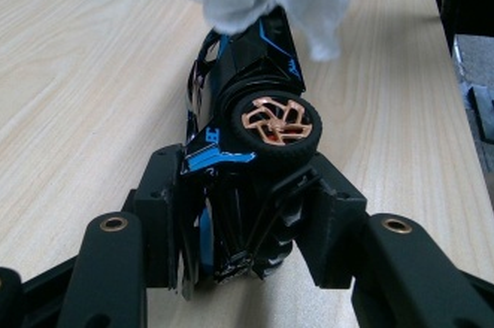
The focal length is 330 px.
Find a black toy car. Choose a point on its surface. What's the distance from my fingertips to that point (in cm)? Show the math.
Where the fingertips would meet: pixel (233, 170), depth ~ 11.4 cm
Black toy car: pixel (252, 125), depth ~ 6.9 cm
Ahead = object depth - fingertip depth = 6.9 - 11.4 = -4.5 cm
Right of the fingertips ~ 0.0 cm
Down from the fingertips ~ -1.2 cm
Distance = sqrt(ahead**2 + right**2 + down**2) = sqrt((-4.5)**2 + 0.0**2 + (-1.2)**2) = 4.7 cm
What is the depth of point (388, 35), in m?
0.230
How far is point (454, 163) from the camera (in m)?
0.156
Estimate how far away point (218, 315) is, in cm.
11.0
